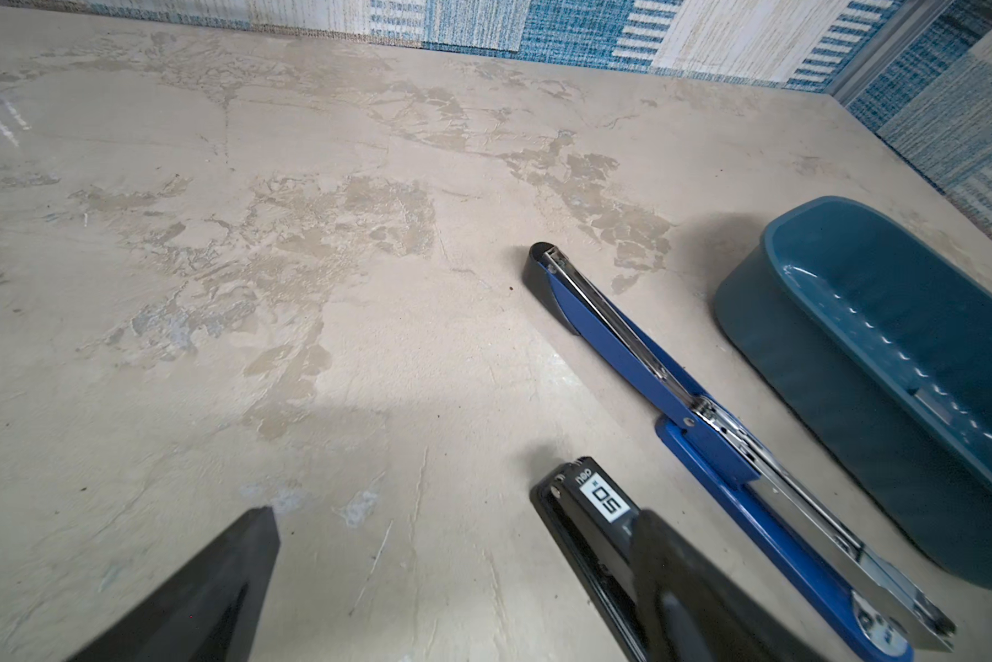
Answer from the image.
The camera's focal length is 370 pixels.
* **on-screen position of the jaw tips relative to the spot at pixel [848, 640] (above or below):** Above.
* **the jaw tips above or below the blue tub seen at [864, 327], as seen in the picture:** Below.
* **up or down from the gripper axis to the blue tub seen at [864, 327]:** Down.
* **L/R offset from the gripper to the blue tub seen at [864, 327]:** 359 millimeters right.
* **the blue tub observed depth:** 316 millimeters.
